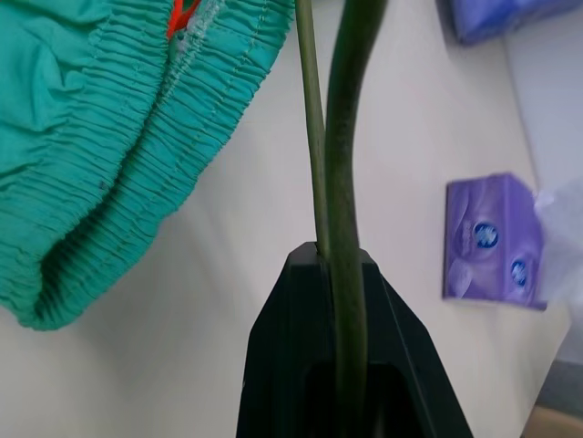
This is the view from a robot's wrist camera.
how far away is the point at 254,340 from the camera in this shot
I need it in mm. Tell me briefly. Around 64 millimeters.
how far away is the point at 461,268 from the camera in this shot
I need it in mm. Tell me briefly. The depth is 331 millimeters.
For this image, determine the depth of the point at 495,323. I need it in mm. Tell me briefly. Depth: 409 millimeters.
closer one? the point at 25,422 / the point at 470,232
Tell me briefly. I'd say the point at 25,422.
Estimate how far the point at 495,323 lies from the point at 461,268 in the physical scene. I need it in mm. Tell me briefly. Around 132 millimeters.
